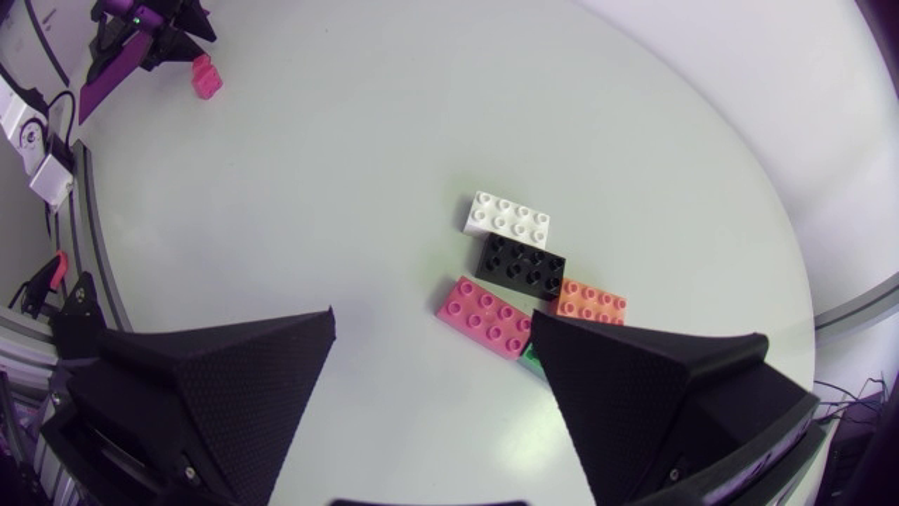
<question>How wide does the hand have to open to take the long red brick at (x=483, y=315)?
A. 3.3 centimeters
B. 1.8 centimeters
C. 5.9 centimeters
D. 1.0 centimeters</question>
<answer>A</answer>
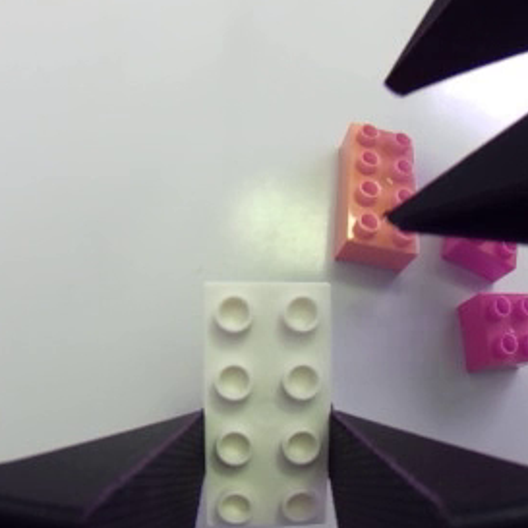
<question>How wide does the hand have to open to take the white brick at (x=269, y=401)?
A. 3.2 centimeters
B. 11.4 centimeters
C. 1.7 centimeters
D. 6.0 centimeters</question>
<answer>A</answer>
